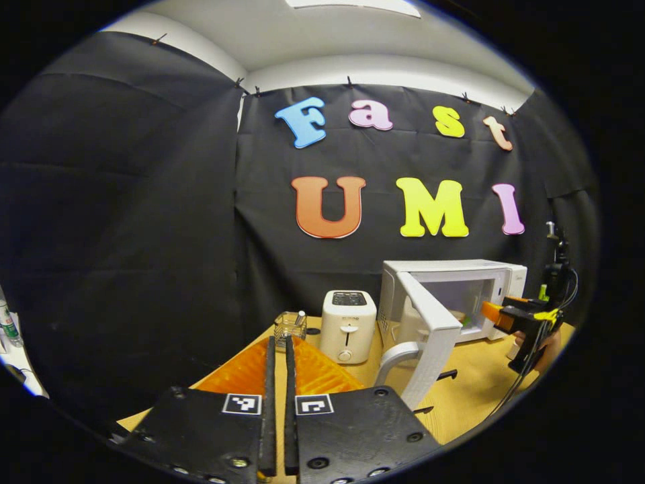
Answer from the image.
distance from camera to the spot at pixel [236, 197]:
34 in.
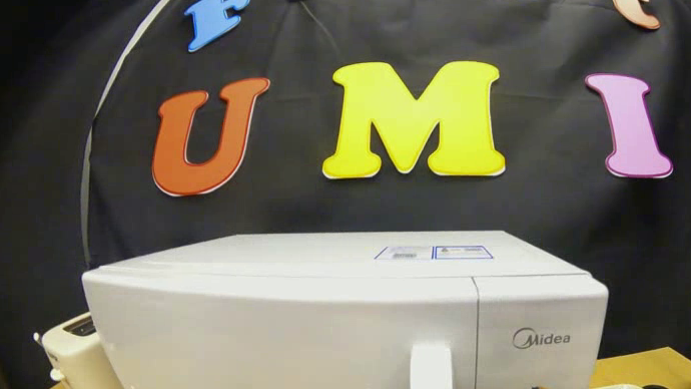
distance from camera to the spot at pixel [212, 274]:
8 in.
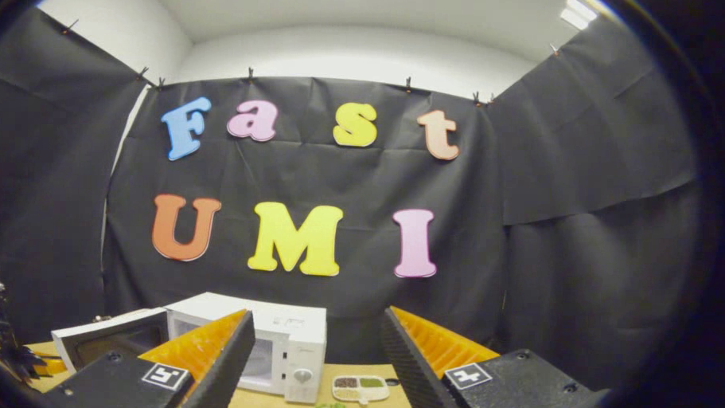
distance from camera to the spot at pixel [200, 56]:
53 in.
